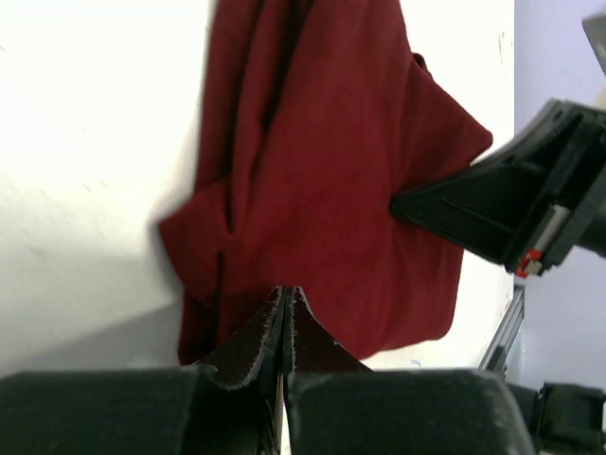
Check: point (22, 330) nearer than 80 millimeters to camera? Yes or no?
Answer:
No
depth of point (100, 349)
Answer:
Around 127 millimeters
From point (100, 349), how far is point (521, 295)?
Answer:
Around 795 millimeters
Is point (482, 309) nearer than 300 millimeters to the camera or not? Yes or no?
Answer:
No
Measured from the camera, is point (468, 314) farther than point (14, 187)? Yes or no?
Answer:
Yes
